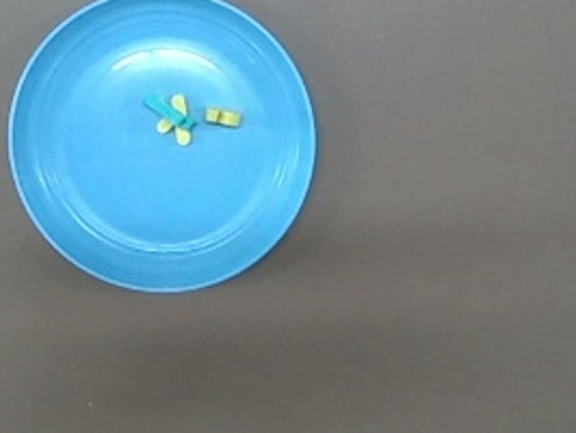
distance from camera to the point at (546, 191)? Report lengths in inches.
=> 23.0 inches.
Estimate the camera's range to the point at (332, 92). Report lengths in inches.
=> 22.1 inches.
the depth at the point at (193, 371)? Report lengths in inches.
=> 23.3 inches.
If you stretched a string from the point at (546, 191) straight to the point at (189, 135), how long would it be? Report lengths in inches.
=> 9.7 inches.
The point at (494, 397): more than 54 inches from the lens or not? Answer yes or no.
=> No.
What's the length of the vector from the point at (258, 243) to the point at (35, 343)? Report lengths in inches.
=> 6.8 inches.
Depth to the point at (35, 343), please. Report lengths in inches.
=> 22.9 inches.
